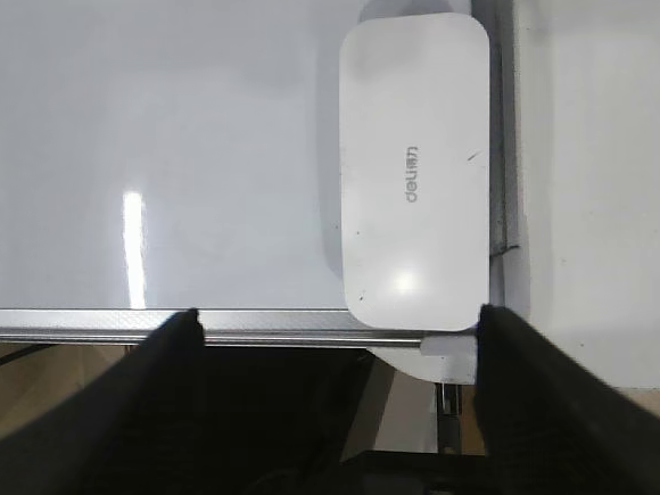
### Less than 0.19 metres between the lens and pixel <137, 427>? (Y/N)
Y.

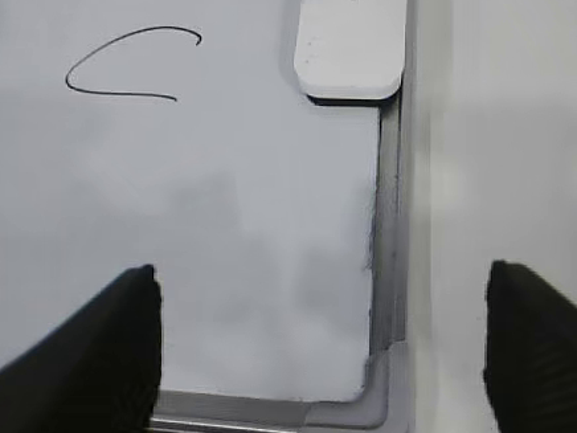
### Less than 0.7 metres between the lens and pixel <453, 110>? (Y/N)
Y.

